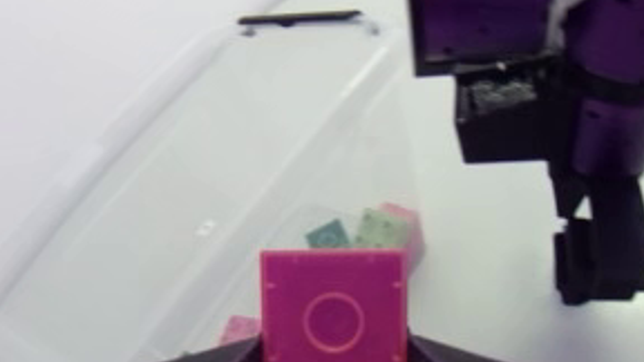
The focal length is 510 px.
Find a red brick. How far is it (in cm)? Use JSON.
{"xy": [334, 322], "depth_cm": 10.2}
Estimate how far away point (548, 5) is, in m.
0.15
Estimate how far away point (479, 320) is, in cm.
32.5
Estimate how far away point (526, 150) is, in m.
0.22
